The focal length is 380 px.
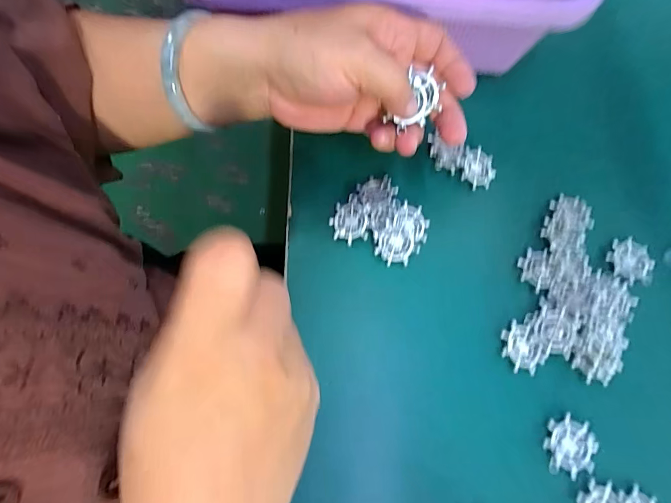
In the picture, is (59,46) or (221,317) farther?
(59,46)

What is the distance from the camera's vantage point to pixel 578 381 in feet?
0.824

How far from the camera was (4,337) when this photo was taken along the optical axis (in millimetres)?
136

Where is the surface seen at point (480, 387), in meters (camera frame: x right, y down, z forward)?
(0.097, 0.090, 0.251)

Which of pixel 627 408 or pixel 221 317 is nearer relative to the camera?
pixel 221 317

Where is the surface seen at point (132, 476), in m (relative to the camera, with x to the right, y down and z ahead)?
(-0.066, 0.073, 0.122)

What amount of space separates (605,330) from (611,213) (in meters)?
0.103

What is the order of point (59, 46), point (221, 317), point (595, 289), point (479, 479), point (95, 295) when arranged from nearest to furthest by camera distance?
1. point (221, 317)
2. point (95, 295)
3. point (59, 46)
4. point (479, 479)
5. point (595, 289)

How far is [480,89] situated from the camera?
0.331 metres

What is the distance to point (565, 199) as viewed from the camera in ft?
0.983

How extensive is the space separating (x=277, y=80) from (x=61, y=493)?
0.206m

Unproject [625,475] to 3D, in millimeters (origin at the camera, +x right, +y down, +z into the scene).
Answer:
(180, 140, 234)

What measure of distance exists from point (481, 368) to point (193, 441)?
0.196 m

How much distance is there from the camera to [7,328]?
0.137 meters

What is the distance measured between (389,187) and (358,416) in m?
0.165

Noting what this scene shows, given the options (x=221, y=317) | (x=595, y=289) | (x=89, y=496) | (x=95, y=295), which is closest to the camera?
(x=221, y=317)

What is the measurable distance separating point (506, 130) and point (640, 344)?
19.0 cm

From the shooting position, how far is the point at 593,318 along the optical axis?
0.258 m

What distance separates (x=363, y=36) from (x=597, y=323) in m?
0.237

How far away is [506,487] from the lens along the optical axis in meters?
0.230

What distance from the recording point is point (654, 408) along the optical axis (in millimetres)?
249

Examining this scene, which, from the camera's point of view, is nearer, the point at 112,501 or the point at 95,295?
the point at 112,501

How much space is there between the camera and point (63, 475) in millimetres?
143
